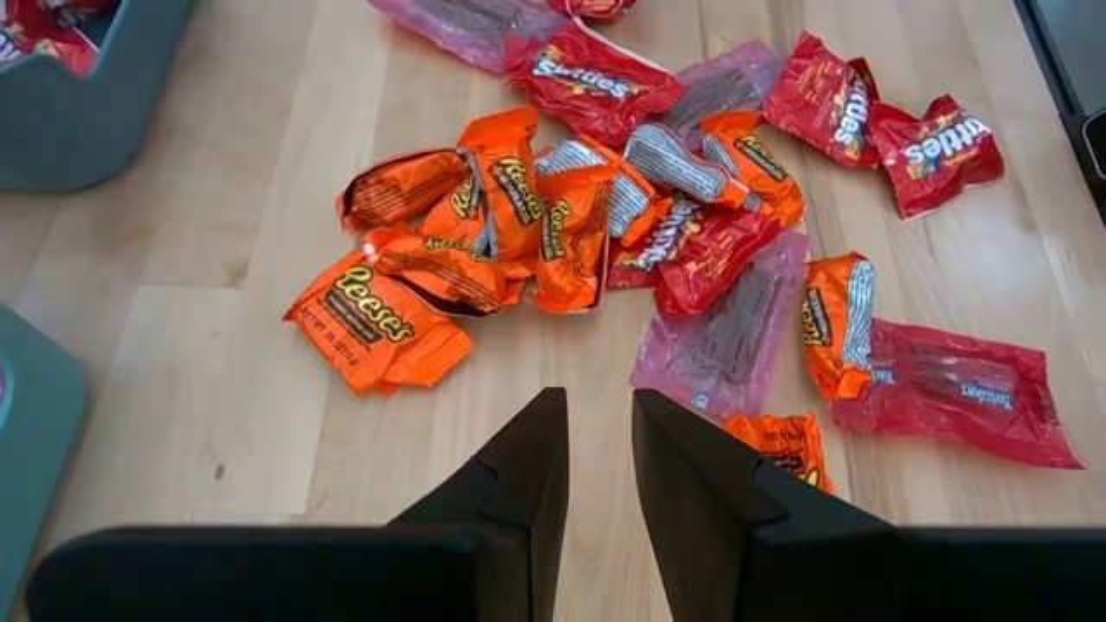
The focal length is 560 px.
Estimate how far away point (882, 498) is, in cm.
24.8
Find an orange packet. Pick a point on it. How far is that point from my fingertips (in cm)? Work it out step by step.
Where the fingertips would meet: pixel (609, 415), depth ≈ 11.0 cm
Orange packet: pixel (372, 320), depth ≈ 24.4 cm
Forward = object depth - fingertip depth = 24.4 - 11.0 = 13.4 cm
Right of the fingertips ≈ -9.1 cm
Down from the fingertips ≈ -1.8 cm
Distance = √(forward² + right² + down²) = √(13.4² + (-9.1)² + (-1.8)²) = 16.3 cm
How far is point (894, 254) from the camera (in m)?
0.30
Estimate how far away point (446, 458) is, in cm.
23.9
